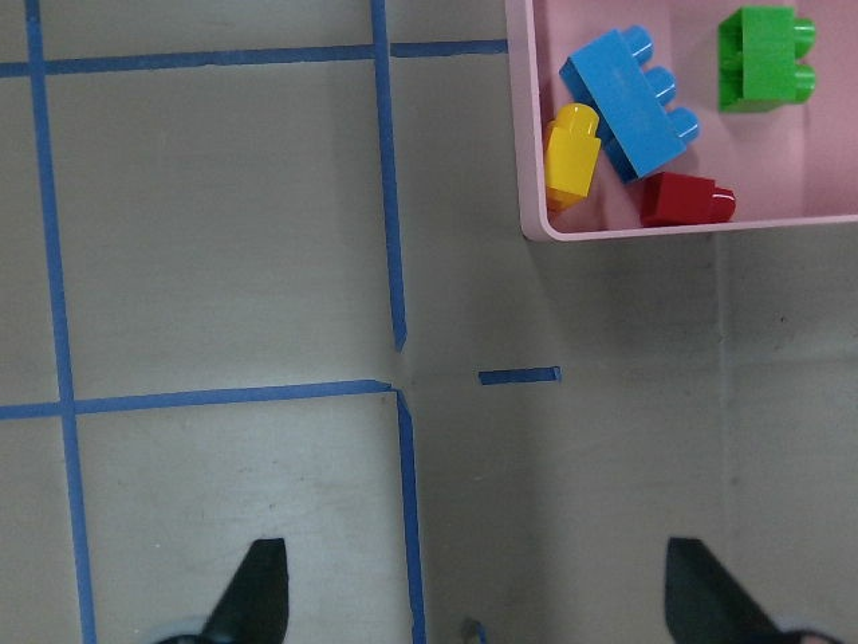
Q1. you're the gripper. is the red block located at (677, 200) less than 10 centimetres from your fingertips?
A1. no

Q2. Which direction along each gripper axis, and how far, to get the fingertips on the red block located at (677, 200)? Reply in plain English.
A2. In the end effector's own frame, reaching the red block located at (677, 200) takes a move of 15.2 centimetres right, 11.1 centimetres up and 27.9 centimetres forward.

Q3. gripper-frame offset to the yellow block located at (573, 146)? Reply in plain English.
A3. The end effector reaches the yellow block located at (573, 146) with its fingertips after moving 7.7 centimetres right, 14.5 centimetres up and 26.5 centimetres forward.

